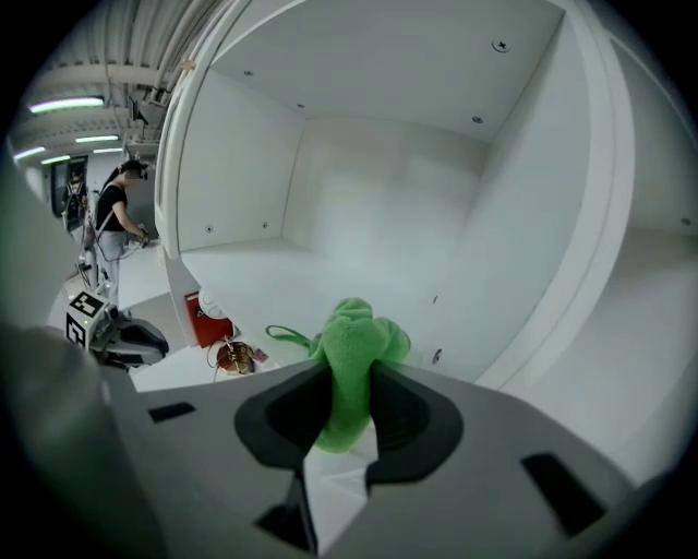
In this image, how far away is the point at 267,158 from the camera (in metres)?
0.274

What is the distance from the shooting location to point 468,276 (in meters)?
0.157

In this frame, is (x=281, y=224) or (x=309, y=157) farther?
(x=281, y=224)

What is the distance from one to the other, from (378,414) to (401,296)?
22.8 centimetres

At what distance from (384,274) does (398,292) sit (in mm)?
45

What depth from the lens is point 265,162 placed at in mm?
274

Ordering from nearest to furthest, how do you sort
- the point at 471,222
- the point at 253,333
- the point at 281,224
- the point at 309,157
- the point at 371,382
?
the point at 371,382 → the point at 253,333 → the point at 471,222 → the point at 309,157 → the point at 281,224

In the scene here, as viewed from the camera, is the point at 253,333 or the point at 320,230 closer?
the point at 253,333

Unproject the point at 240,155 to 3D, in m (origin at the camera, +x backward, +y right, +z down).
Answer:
(-0.222, -0.201, -0.223)

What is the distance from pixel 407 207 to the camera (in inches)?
10.75

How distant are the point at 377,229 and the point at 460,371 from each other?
0.266 metres

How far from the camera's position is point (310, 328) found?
0.167 metres

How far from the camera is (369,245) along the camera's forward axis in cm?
32.2

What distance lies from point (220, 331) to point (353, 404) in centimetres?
72.7

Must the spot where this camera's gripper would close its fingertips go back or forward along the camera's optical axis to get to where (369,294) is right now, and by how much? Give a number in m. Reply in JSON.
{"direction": "forward", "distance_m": 0.162}

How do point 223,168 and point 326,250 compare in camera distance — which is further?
point 326,250

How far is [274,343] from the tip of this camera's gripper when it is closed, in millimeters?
70

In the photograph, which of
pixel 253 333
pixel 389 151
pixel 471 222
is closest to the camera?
pixel 253 333

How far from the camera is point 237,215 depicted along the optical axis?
0.278m

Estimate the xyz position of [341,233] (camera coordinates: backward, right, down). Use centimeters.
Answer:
(-33.9, -2.1, -9.7)

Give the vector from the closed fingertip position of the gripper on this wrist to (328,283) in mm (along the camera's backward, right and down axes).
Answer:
(-159, -31, -47)

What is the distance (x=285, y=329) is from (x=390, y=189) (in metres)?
0.281

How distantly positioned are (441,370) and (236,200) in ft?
1.312

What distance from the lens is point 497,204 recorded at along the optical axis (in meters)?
0.123

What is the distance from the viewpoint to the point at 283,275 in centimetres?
24.4

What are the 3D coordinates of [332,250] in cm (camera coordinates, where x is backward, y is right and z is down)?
(-36.1, -4.4, -6.4)

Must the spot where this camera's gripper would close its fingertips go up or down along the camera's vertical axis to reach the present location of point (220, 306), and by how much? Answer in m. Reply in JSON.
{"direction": "up", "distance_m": 0.024}
